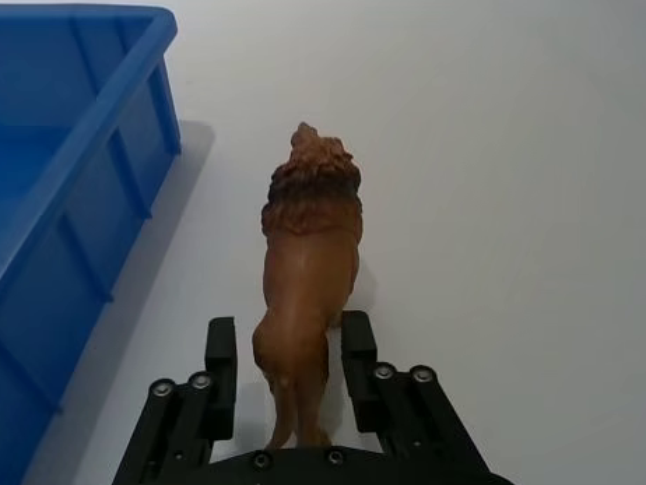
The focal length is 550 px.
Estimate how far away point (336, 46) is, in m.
0.36
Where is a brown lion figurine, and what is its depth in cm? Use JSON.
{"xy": [313, 207], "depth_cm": 17.9}
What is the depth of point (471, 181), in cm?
26.3
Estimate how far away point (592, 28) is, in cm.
34.9
